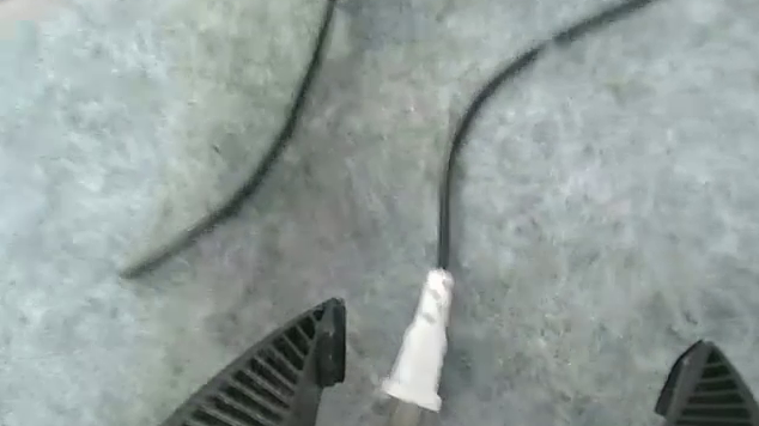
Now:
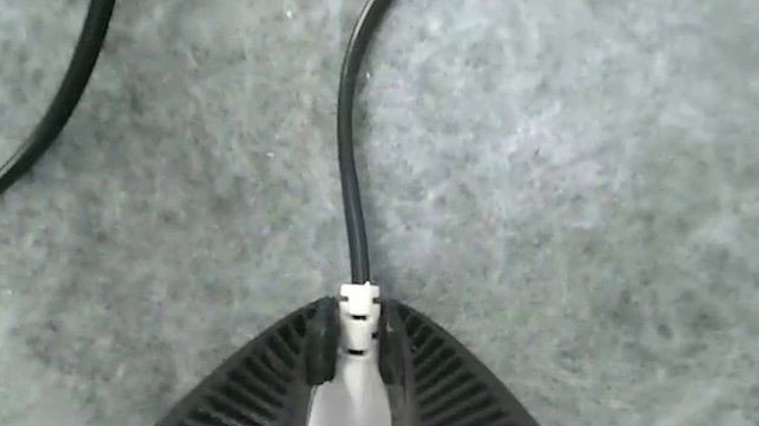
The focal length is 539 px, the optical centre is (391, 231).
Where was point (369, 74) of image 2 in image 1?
[465, 145]
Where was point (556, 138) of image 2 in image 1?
[598, 185]
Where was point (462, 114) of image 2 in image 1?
[531, 171]
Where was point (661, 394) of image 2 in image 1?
hidden
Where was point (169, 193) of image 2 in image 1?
[324, 225]
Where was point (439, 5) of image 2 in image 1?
[514, 103]
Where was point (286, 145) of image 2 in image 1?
[407, 192]
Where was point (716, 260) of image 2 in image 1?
[727, 267]
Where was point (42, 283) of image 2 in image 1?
[231, 287]
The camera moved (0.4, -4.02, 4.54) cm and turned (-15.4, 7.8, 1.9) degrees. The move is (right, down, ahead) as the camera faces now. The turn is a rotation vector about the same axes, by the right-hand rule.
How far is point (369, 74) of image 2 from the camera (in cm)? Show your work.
Same point in image 1: (465, 145)
Lens distortion: small
Without the rotation = (465, 145) rotated by (15.4, -7.8, -1.9) degrees = (388, -14)
Parallax in y = -14 − 74 = -88 px
Pixels from centre = -14 − 231 = -245 px
Depth = (focal length × move down − pixels from centre × move ahead) ÷ parallax = (539 × (-4.02) − (-245) × 4.54) ÷ (-88) = (-2166.78 − (-1112.3)) ÷ (-88) = -1054.48 ÷ (-88) = 12.0 cm
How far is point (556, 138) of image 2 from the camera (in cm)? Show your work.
Same point in image 1: (598, 185)
Lens distortion: small
Without the rotation = (598, 185) rotated by (15.4, -7.8, -1.9) degrees = (523, 31)
Parallax in y = 31 − 138 = -107 px
Pixels from centre = 31 − 231 = -200 px
Depth = (focal length × move down − pixels from centre × move ahead) ÷ parallax = (539 × (-4.02) − (-200) × 4.54) ÷ (-107) = (-2166.78 − (-908)) ÷ (-107) = -1258.78 ÷ (-107) = 11.8 cm
